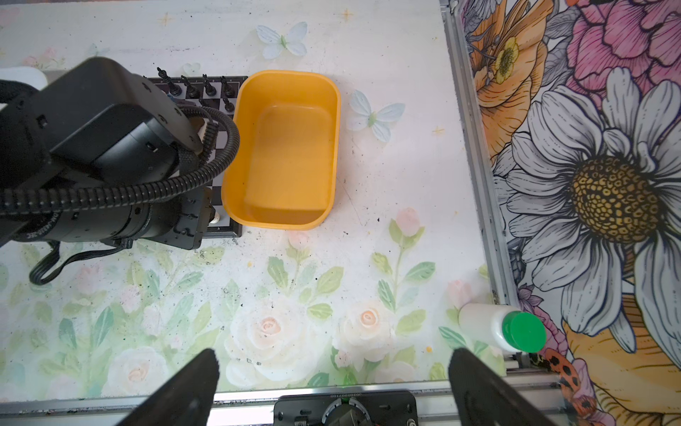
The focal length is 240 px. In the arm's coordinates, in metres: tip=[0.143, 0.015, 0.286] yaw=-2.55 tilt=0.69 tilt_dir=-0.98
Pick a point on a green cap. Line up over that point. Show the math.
Green cap: pixel (523, 330)
Going straight down, the gripper lands at: (330, 302)
Gap right in the image ≈ 0.215 m
Gap up in the image ≈ -0.021 m
Image right, in the arm's axes = (cos(yaw), sin(yaw)) = (cos(-2.55), sin(-2.55)) = (-0.830, -0.558)
Image up, in the arm's axes = (-sin(yaw), cos(yaw)) = (0.558, -0.830)
Move = gap right × image right + gap up × image up = 0.215 × (-0.830, -0.558) + (-0.021) × (0.558, -0.830) = (-0.190, -0.103) m
Target = tip + move = (0.143, 0.015) + (-0.190, -0.103) = (-0.047, -0.088) m
Distance to move = √((-0.190)² + (-0.103)²) = 0.216 m
Already lined up (within 0.02 m)? 0.216 ≥ 0.02, so no
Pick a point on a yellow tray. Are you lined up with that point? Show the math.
Yellow tray: pixel (280, 176)
Going straight down, the gripper lands at: (330, 302)
Gap right in the image ≈ -0.087 m
Gap up in the image ≈ 0.196 m
Image right, in the arm's axes = (cos(yaw), sin(yaw)) = (cos(-2.55), sin(-2.55)) = (-0.830, -0.558)
Image up, in the arm's axes = (-sin(yaw), cos(yaw)) = (0.558, -0.830)
Move = gap right × image right + gap up × image up = -0.087 × (-0.830, -0.558) + 0.196 × (0.558, -0.830) = (0.182, -0.114) m
Target = tip + move = (0.143, 0.015) + (0.182, -0.114) = (0.325, -0.099) m
Distance to move = √(0.182² + (-0.114)²) = 0.215 m
Lined up (within 0.02 m)? 0.215 ≥ 0.02, so no
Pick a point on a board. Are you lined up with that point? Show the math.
Board: pixel (223, 229)
Going straight down, the gripper lands at: (330, 302)
Gap right in the image ≈ -0.170 m
Gap up in the image ≈ 0.106 m
Image right, in the arm's axes = (cos(yaw), sin(yaw)) = (cos(-2.55), sin(-2.55)) = (-0.830, -0.558)
Image up, in the arm's axes = (-sin(yaw), cos(yaw)) = (0.558, -0.830)
Move = gap right × image right + gap up × image up = -0.170 × (-0.830, -0.558) + 0.106 × (0.558, -0.830) = (0.200, 0.007) m
Target = tip + move = (0.143, 0.015) + (0.200, 0.007) = (0.343, 0.022) m
Distance to move = √(0.200² + 0.007²) = 0.200 m
Lined up (within 0.02 m)? 0.200 ≥ 0.02, so no
